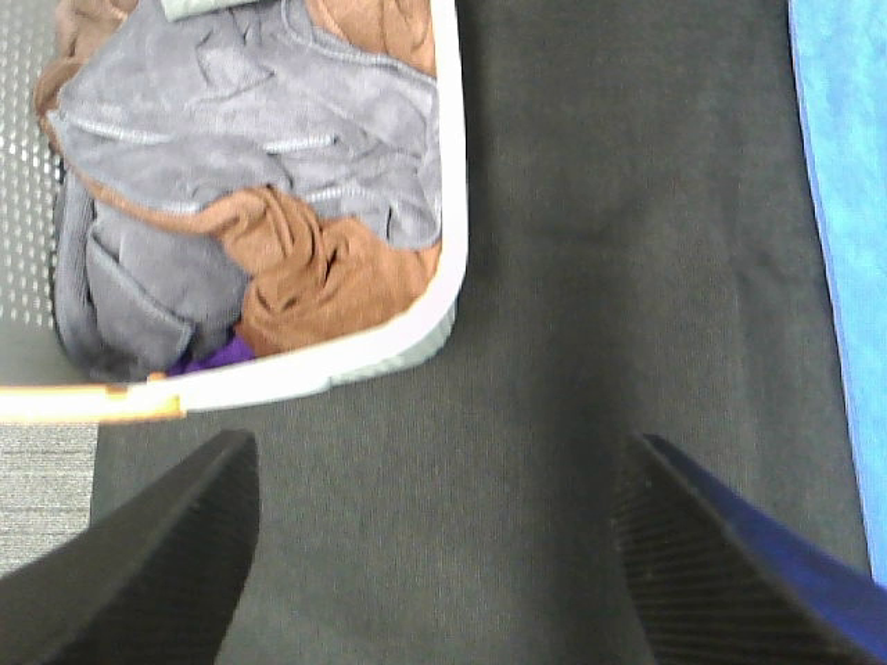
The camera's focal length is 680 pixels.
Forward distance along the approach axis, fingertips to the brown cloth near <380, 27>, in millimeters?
370 millimeters forward.
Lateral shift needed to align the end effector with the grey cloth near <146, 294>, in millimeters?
Maybe 168 millimeters left.
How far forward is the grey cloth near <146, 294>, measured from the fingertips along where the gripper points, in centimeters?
Roughly 27.7 centimeters.
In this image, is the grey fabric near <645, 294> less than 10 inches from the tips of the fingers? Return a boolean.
False
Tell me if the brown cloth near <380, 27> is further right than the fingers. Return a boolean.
False
